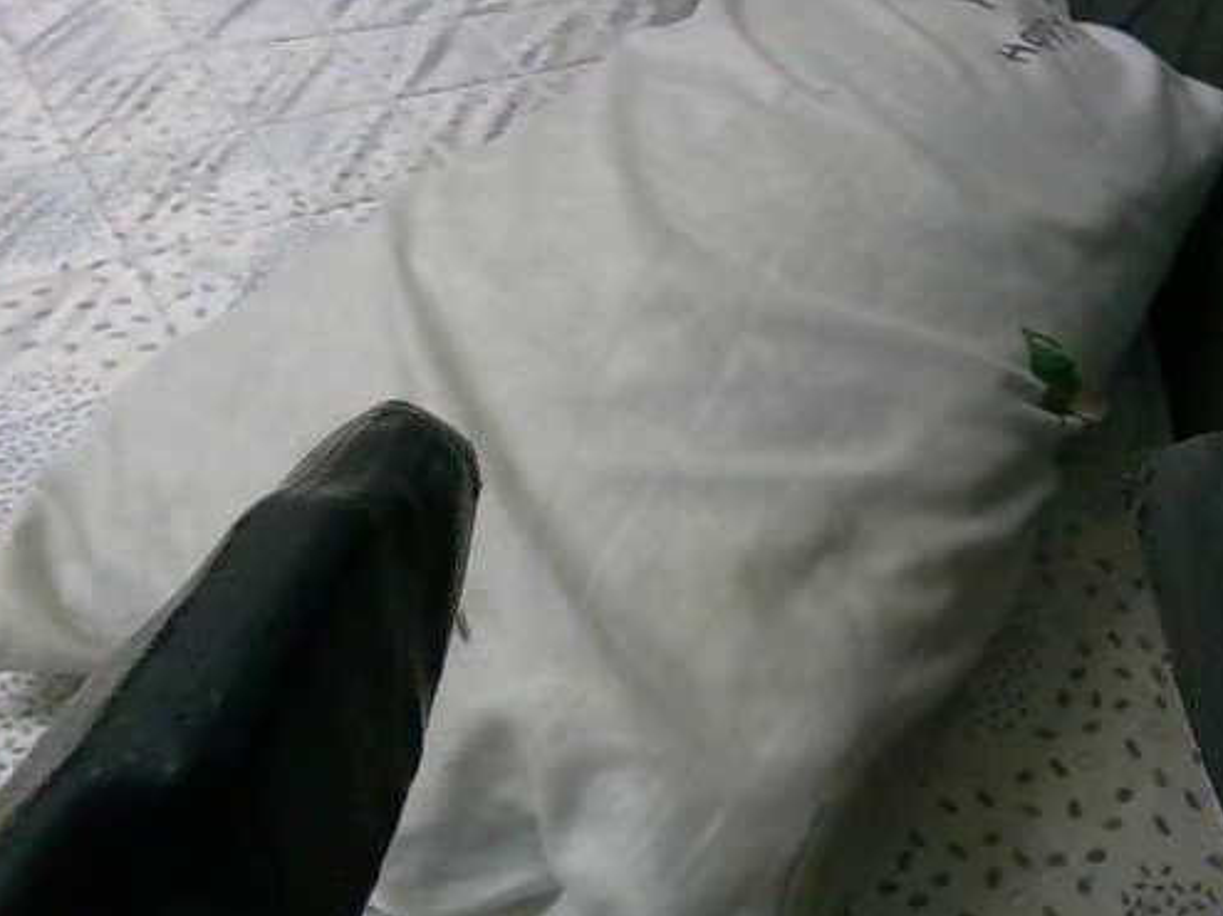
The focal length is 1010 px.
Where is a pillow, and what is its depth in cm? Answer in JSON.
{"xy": [729, 335], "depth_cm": 35.5}
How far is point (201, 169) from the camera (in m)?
0.616
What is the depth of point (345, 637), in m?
0.069
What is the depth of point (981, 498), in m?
0.362
